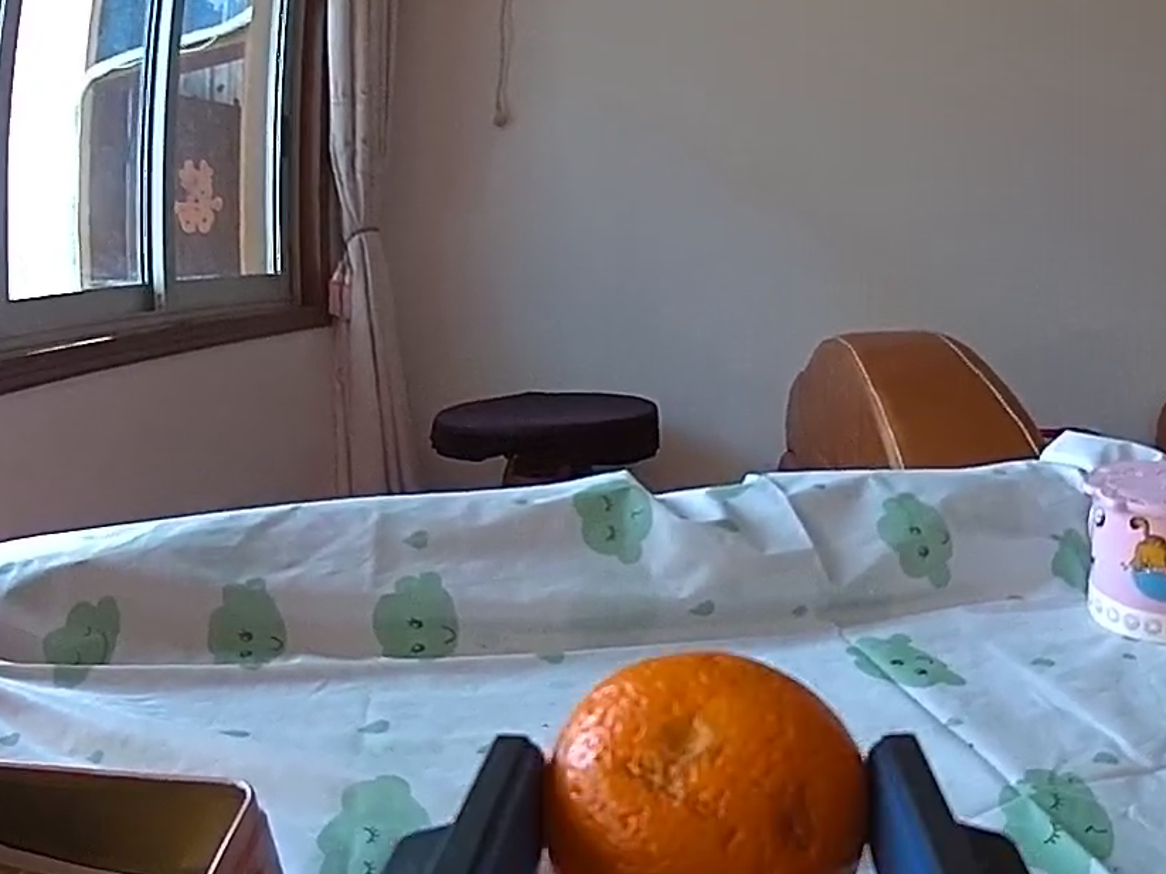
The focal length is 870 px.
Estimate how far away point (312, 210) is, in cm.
209.2
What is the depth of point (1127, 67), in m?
2.20
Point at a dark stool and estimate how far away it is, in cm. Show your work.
Location: (551, 434)
Endpoints: (435, 448), (657, 423)
Apparent size = √((657 − 435)² + (448 − 423)²) = 223 px
Real size ≈ 56.1 cm
Depth = focal length × real size / apparent size = 870 × 56.1 / 223 = 218.9 cm
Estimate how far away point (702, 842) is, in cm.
10.1
